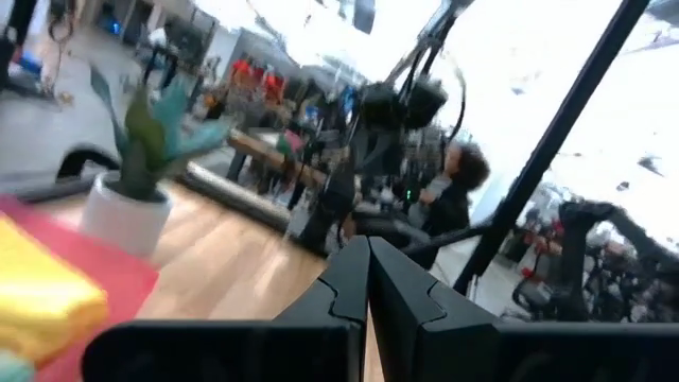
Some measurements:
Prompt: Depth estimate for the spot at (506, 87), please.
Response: 4.240 m.

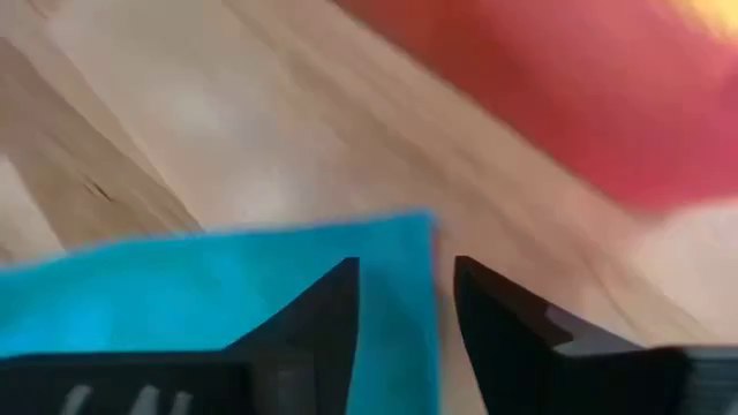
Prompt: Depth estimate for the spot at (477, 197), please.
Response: 0.122 m.

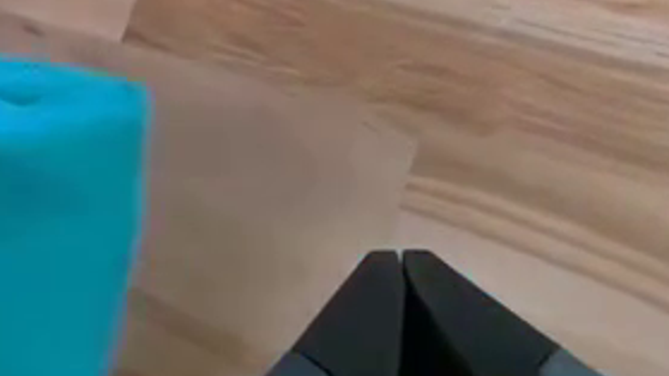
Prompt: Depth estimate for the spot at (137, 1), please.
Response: 0.279 m.

